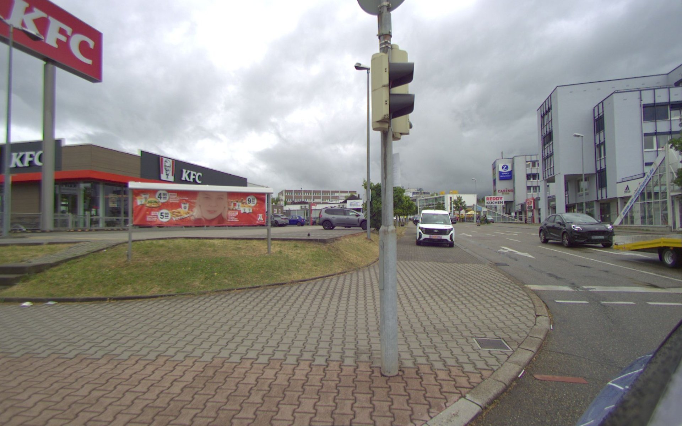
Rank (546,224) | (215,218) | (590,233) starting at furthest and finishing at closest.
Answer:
(546,224) → (590,233) → (215,218)

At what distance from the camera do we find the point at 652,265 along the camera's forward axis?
30.9ft

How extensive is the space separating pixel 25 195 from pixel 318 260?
24.4 meters

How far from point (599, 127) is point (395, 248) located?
41293mm

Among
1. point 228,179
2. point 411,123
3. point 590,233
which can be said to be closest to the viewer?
point 411,123

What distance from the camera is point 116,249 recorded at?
27.8ft

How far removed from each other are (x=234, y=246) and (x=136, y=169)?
20.3m

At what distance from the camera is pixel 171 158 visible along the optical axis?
29498 mm

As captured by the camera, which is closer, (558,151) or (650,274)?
(650,274)

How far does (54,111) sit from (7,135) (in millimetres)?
8151

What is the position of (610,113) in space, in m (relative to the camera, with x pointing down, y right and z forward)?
(-10.19, 30.39, 39.13)

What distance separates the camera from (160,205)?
7.96 m

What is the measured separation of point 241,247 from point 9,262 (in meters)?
4.70

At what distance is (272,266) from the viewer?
7925 mm

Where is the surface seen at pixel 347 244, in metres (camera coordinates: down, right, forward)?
(1.09, 0.35, 11.36)

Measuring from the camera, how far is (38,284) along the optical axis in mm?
6379

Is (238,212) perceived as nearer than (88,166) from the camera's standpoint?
Yes

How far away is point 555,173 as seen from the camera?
46.7m

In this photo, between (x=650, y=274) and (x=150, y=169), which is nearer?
(x=650, y=274)

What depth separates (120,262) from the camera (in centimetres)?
741

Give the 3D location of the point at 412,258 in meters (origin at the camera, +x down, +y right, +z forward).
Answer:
(1.54, 2.44, 11.38)

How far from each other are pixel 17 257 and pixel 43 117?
50.3ft

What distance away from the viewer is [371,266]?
30.7ft
